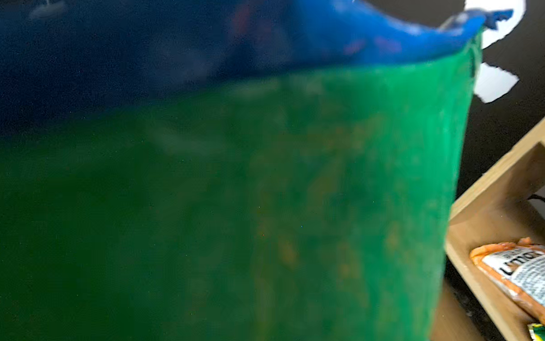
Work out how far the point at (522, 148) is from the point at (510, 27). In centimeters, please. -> Approximately 25 centimeters.
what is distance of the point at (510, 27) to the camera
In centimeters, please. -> Approximately 39 centimeters.
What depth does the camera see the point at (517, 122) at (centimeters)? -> Approximately 42 centimeters.
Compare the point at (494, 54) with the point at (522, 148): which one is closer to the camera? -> The point at (522, 148).
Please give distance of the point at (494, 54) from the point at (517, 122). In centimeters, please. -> Approximately 11 centimeters.
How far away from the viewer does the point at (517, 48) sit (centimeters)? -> Approximately 39 centimeters.
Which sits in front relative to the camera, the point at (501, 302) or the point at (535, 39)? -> The point at (501, 302).
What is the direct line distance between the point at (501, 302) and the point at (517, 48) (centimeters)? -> Approximately 33 centimeters.
